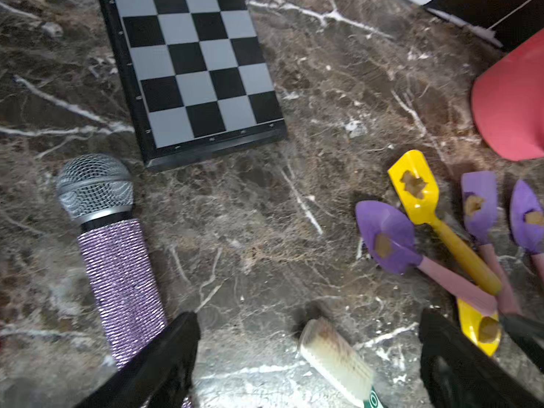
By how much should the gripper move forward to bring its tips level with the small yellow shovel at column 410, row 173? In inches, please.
around 9.5 in
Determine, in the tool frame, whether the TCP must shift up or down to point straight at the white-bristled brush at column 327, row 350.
down
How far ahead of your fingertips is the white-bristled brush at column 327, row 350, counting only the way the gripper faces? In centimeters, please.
around 9.0 cm
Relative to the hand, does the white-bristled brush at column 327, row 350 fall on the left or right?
right
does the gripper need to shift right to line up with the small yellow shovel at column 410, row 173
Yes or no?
yes
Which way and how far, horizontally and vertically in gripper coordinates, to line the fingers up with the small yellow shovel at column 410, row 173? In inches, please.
right: 5.6 in, down: 2.1 in
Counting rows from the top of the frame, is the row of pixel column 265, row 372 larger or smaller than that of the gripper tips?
larger
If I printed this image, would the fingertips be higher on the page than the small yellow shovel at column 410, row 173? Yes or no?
no
